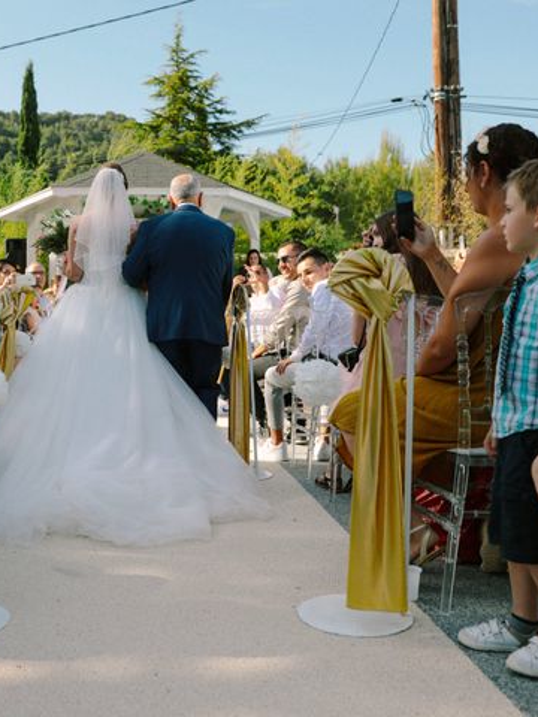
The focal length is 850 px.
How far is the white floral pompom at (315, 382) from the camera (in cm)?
445.3
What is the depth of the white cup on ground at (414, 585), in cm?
349.0
